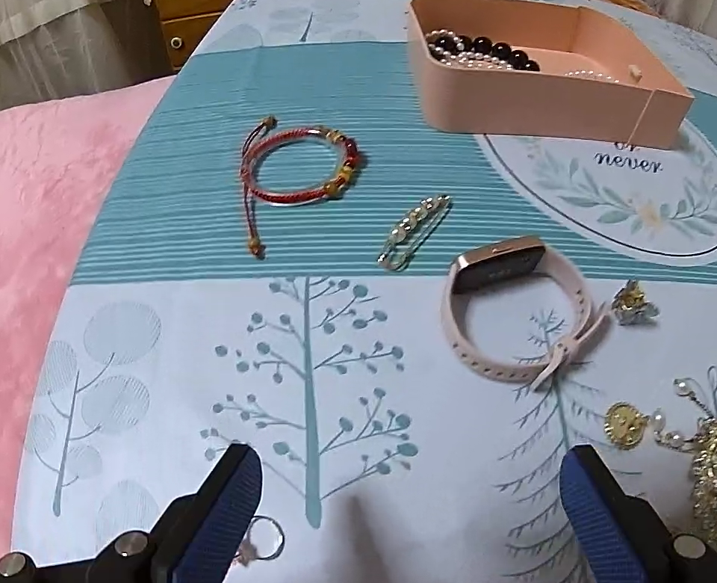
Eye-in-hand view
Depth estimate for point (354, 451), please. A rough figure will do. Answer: 6 inches
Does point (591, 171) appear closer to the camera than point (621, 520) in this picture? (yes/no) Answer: No
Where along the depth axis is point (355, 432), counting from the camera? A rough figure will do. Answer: 7 inches
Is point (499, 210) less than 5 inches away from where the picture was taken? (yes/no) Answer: No
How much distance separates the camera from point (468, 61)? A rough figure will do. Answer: 12 inches
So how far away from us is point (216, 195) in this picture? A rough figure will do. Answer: 9 inches
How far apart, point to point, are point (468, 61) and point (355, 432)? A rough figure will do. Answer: 11 inches
